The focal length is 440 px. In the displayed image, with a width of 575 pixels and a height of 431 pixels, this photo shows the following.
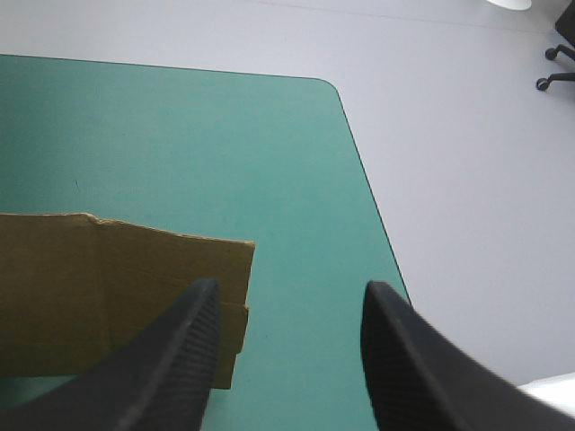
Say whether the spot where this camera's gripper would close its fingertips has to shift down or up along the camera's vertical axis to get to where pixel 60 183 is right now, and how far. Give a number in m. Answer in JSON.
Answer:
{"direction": "up", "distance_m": 0.044}

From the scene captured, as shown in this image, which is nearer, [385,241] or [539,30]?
[385,241]

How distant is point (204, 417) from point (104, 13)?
602 mm

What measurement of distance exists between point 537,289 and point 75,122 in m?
0.591

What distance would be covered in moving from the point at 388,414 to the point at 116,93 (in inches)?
22.73

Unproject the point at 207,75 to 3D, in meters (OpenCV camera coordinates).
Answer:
(-0.115, -0.173, 0.646)

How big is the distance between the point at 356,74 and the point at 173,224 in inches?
16.10

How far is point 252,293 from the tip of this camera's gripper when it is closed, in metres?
0.343

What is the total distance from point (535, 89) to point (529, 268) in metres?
0.414

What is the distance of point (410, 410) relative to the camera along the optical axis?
0.270 feet

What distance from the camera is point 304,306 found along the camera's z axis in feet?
1.496

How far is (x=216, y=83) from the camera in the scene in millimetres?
640

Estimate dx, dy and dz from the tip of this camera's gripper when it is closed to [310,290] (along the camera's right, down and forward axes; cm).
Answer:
(2.4, 6.9, 34.6)

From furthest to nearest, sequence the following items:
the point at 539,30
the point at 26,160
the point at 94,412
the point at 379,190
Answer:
the point at 539,30, the point at 379,190, the point at 26,160, the point at 94,412

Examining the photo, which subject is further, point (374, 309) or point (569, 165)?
point (569, 165)

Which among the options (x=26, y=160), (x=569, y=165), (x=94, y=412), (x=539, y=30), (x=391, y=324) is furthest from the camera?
(x=539, y=30)

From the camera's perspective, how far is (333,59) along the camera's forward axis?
2.437ft

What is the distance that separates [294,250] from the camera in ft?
1.623

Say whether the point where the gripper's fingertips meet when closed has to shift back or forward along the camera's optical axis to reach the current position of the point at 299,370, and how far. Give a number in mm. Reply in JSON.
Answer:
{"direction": "forward", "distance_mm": 294}

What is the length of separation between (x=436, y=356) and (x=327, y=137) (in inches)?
21.52

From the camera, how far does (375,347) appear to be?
0.106 meters

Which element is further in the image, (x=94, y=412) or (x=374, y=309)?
(x=374, y=309)

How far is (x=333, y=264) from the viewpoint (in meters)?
0.494

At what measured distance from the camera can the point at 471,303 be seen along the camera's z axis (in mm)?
501

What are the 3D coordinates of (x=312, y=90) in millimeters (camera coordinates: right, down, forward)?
(39, -159, 676)

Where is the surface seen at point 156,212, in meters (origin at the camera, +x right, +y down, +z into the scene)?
(-0.144, 0.020, 0.493)

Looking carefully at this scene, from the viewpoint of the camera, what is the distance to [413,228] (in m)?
0.550
